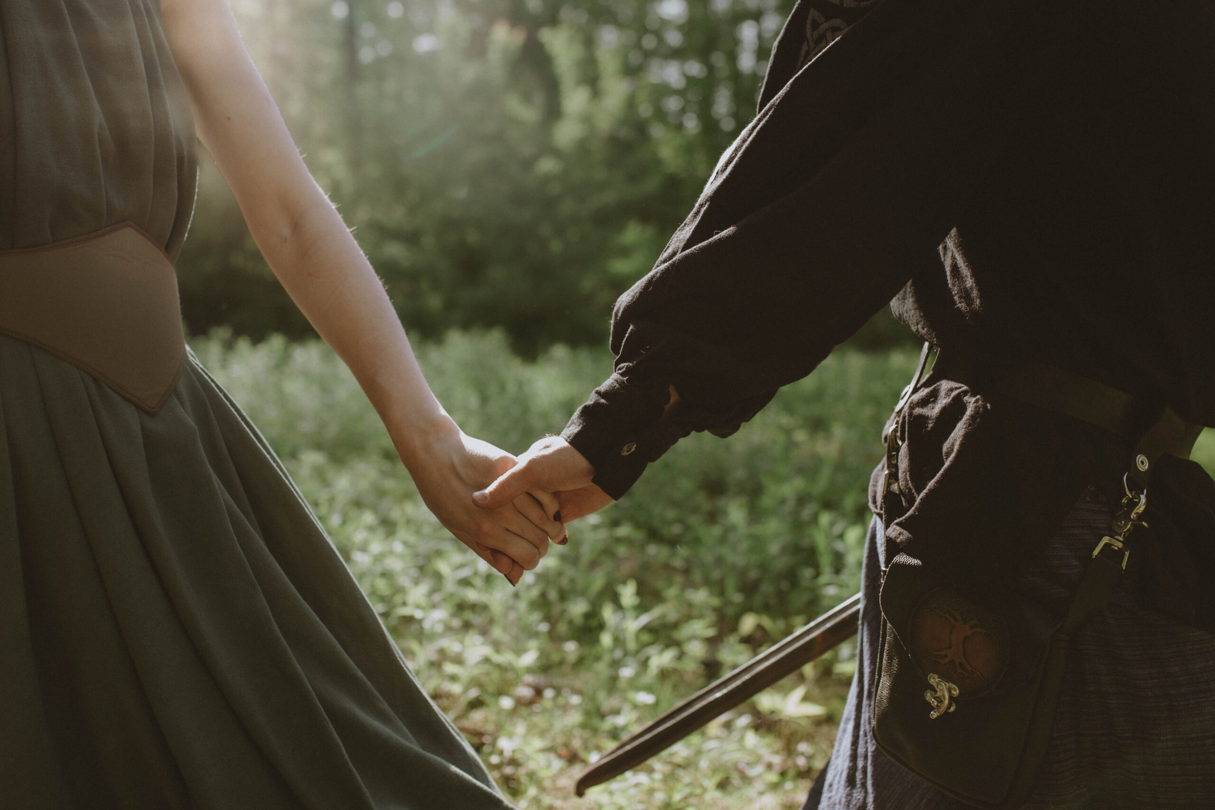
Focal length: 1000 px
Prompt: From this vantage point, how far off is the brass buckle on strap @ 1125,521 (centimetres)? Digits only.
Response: 72.0

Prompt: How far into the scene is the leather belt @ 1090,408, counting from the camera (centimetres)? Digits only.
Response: 72.4

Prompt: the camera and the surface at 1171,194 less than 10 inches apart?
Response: No.

